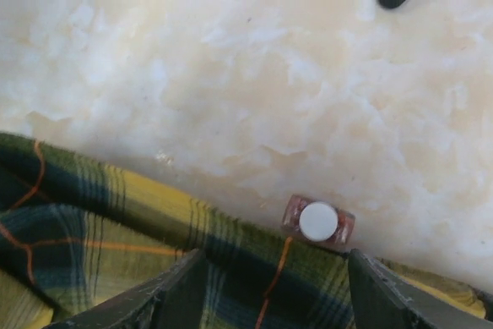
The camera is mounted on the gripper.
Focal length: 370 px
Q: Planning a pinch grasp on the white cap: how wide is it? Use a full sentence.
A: To grasp the white cap, the gripper must open about 0.016 metres.
